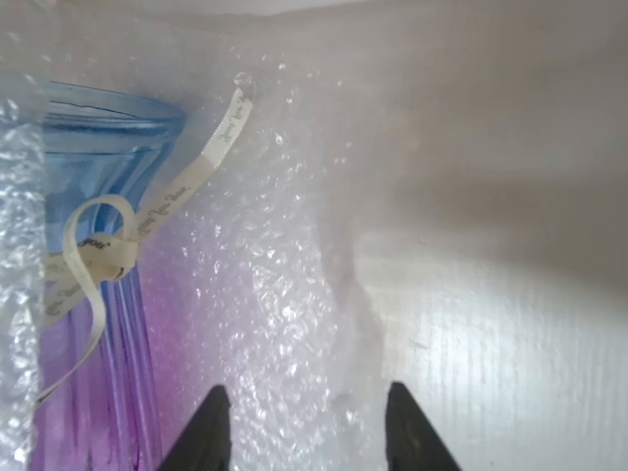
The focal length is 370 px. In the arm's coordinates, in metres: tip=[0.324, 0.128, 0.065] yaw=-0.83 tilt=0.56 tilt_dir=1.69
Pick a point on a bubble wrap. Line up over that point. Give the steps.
Bubble wrap: pixel (268, 218)
Where the gripper would land: (365, 317)
Error right in the picture: about -0.040 m
Error up in the picture: about 0.034 m
Picture right, in the arm's axes = (cos(yaw), sin(yaw)) = (cos(-0.83), sin(-0.83)) = (0.675, -0.738)
Picture up, in the arm's axes = (-sin(yaw), cos(yaw)) = (0.738, 0.675)
Move = error right * picture right + error up * picture up = -0.040 * (0.675, -0.738) + 0.034 * (0.738, 0.675) = (-0.002, 0.052) m
Target = tip + move = (0.324, 0.128) + (-0.002, 0.052) = (0.322, 0.180) m
Distance to move = sqrt((-0.002)^2 + 0.052^2) = 0.052 m
Already lined up (within 0.02 m)? 0.052 >= 0.02, so no
